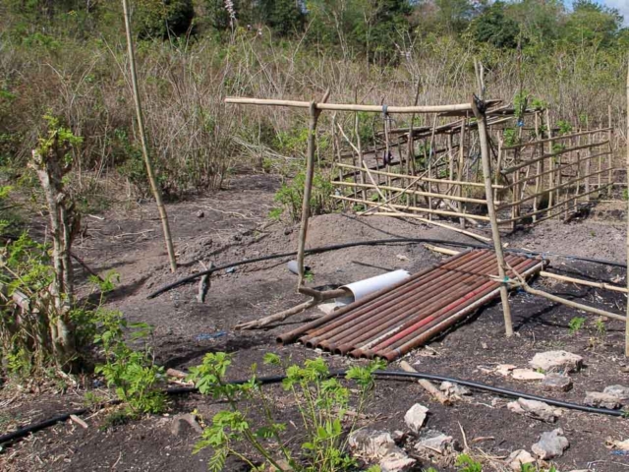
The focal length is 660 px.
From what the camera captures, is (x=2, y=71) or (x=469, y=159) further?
(x=2, y=71)

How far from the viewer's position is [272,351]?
3889mm

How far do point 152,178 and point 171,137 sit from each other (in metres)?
3.01

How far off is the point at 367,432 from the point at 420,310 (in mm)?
1731

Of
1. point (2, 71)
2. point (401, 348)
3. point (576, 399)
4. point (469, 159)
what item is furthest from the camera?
point (2, 71)

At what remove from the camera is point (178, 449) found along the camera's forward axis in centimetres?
271

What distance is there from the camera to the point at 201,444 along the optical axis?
2.13 m

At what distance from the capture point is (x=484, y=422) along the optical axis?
294cm

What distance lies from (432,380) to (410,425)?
51 cm

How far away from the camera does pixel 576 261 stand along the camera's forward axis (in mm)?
5395

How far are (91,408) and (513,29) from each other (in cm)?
2017

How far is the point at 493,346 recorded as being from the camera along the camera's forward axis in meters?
3.90

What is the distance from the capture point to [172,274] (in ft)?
17.4

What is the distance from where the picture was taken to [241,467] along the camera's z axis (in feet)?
8.47

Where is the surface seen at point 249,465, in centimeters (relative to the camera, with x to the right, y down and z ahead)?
(-26, 90, 259)

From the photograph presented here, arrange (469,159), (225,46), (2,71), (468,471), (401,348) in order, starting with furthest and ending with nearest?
(225,46) → (2,71) → (469,159) → (401,348) → (468,471)

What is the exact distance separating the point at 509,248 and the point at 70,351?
156 inches

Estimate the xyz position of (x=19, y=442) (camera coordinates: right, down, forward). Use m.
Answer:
(-1.25, 0.88, 2.80)

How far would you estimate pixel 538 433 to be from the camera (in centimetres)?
283

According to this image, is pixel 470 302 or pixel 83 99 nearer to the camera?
pixel 470 302

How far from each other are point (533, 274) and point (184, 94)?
4.94 meters

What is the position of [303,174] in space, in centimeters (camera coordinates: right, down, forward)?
(-10, -57, 613)
